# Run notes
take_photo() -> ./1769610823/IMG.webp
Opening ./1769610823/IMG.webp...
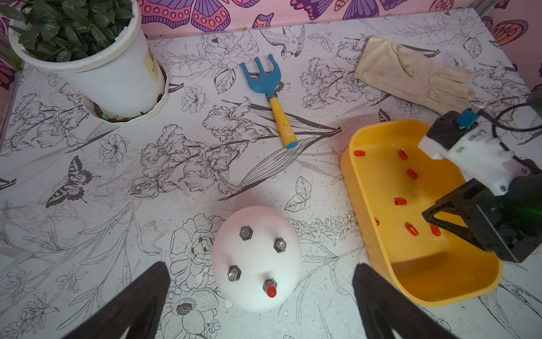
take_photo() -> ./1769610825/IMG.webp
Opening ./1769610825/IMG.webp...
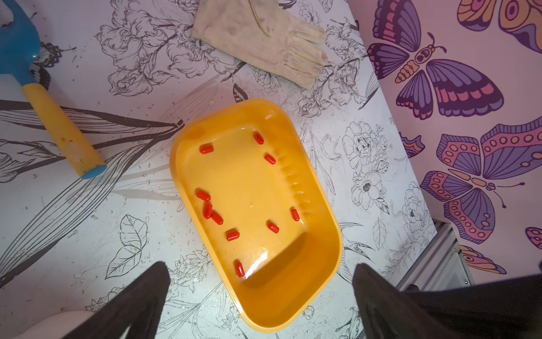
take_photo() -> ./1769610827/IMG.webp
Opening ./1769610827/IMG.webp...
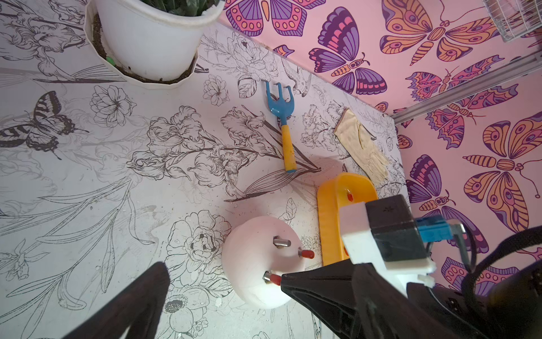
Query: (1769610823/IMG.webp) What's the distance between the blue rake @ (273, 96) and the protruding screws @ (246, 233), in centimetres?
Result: around 27.0 cm
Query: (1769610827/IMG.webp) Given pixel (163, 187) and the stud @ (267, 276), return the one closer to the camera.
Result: the stud @ (267, 276)
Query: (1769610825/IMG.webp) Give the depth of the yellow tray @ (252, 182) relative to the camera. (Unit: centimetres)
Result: around 29.4 cm
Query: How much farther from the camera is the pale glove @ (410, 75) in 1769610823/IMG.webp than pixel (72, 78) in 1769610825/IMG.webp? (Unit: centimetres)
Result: 20.3 cm
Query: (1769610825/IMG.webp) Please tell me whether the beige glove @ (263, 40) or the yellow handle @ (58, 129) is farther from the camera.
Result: the beige glove
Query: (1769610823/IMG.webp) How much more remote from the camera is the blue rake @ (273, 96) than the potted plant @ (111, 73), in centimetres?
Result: around 10.9 cm
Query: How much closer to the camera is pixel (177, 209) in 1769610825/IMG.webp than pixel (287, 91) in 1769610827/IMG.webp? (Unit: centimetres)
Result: 22.9 cm
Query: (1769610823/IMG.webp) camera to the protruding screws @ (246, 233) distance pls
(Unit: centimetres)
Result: around 21.1 cm
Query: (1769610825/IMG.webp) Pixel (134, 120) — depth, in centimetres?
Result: around 24.4 cm
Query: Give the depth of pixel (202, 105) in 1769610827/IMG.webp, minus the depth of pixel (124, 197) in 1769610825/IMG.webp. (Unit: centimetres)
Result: 13.4 cm
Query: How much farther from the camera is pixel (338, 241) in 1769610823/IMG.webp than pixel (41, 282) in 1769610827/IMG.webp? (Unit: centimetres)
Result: 10.9 cm
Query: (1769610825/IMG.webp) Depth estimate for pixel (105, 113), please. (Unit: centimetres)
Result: around 23.2 cm
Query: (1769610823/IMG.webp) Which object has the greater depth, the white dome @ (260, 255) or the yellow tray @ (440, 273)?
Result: the yellow tray
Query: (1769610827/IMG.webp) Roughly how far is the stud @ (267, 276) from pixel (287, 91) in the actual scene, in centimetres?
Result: around 39.6 cm
